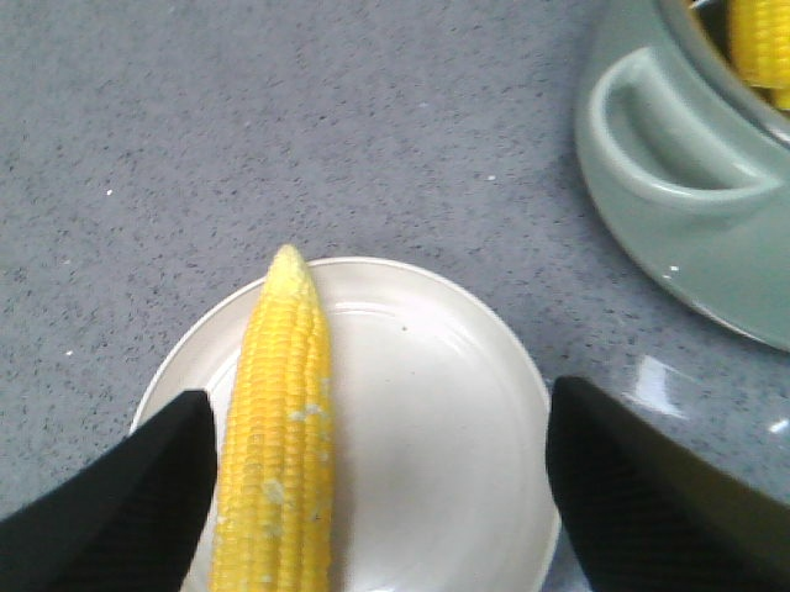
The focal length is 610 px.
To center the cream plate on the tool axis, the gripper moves 3.0 cm to the right and 12.8 cm down.
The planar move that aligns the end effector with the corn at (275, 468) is 4.1 cm to the left and 9.2 cm down.
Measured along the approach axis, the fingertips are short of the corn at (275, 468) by 9.6 cm.
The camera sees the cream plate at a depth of 27.2 cm.
